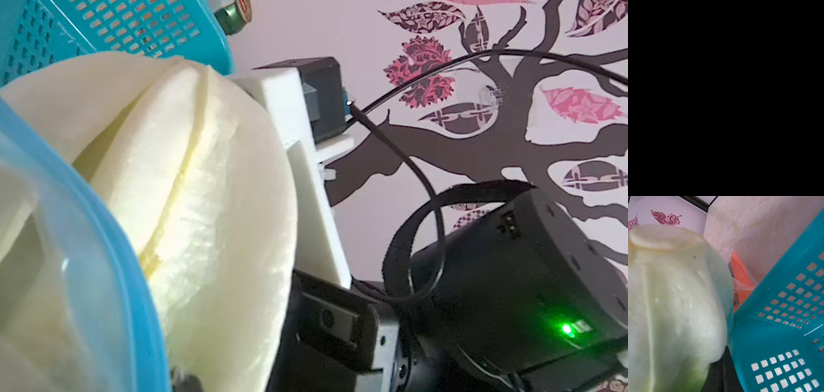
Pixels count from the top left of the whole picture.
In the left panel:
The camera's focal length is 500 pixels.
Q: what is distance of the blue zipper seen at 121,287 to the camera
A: Approx. 3.2 in
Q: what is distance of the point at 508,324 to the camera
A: Approx. 9.4 in
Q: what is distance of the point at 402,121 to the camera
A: Approx. 28.3 in
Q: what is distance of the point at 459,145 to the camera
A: Approx. 28.1 in
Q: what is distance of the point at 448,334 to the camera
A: Approx. 9.7 in
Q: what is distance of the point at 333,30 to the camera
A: Approx. 27.8 in
